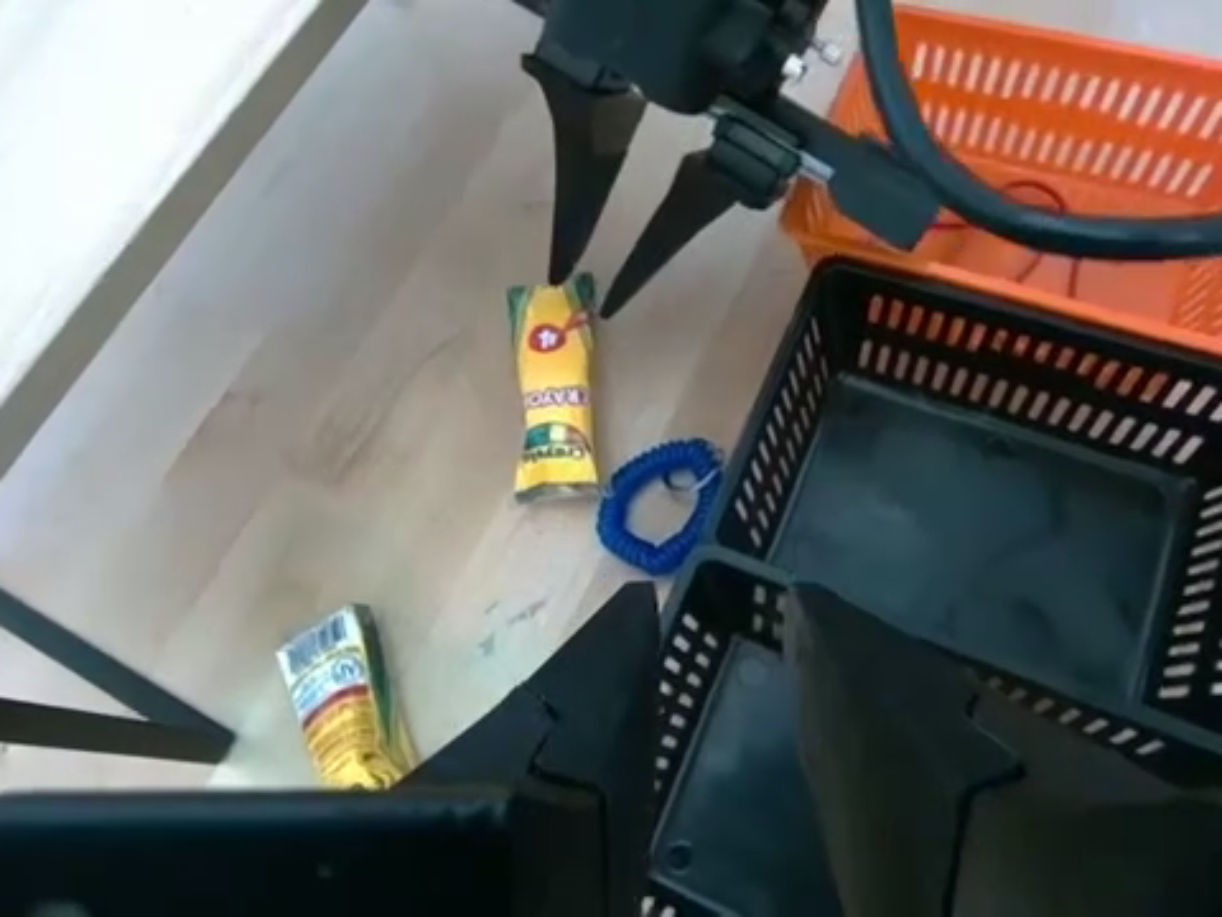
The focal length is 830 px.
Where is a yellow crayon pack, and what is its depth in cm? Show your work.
Pixel: (551, 309)
Edges: (519, 389), (588, 387)
Size in pixels = sqrt((588 - 519)^2 + (389 - 387)^2) = 69 px
True size: about 2.6 cm
Depth = focal length * true size / size in pixels = 830 * 2.6 / 69 = 31.3 cm
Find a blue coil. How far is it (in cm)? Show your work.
Pixel: (693, 457)
Edges: (633, 565), (681, 441)
Size in pixels = sqrt((681 - 633)^2 + (565 - 441)^2) = 133 px
True size: about 5.0 cm
Depth = focal length * true size / size in pixels = 830 * 5.0 / 133 = 31.2 cm
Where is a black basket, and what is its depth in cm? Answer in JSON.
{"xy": [1027, 475], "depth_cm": 29.0}
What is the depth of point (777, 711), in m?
0.271
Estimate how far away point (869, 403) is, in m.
0.309
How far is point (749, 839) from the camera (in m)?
0.259
